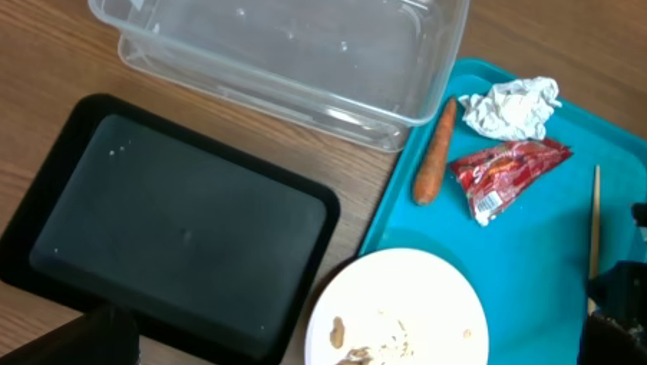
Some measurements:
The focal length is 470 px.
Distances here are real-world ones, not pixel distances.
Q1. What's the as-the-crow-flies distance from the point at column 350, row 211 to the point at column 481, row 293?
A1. 6.5 inches

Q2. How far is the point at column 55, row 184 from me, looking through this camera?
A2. 18.6 inches

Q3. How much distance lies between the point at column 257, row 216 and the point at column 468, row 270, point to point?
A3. 9.1 inches

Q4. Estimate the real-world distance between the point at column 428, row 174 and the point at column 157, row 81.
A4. 11.8 inches

